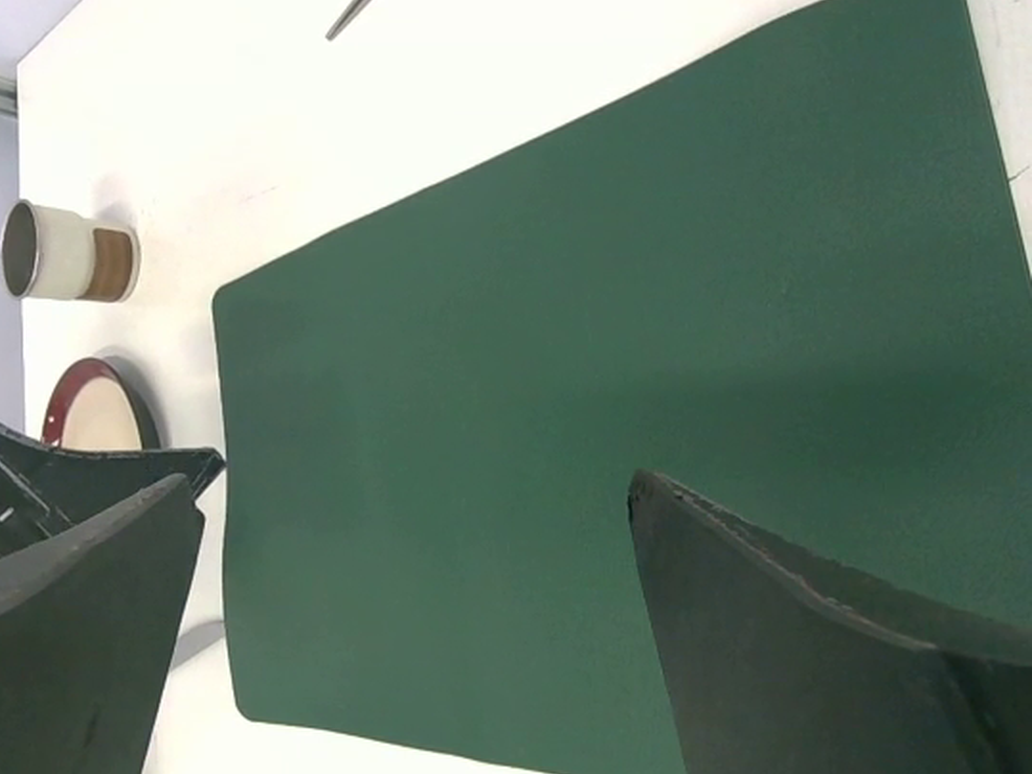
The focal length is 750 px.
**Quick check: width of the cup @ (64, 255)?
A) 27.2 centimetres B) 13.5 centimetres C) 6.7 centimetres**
C)

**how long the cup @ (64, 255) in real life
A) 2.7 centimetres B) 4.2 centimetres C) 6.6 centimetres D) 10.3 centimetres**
D)

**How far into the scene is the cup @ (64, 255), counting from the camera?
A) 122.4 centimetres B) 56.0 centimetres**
B)

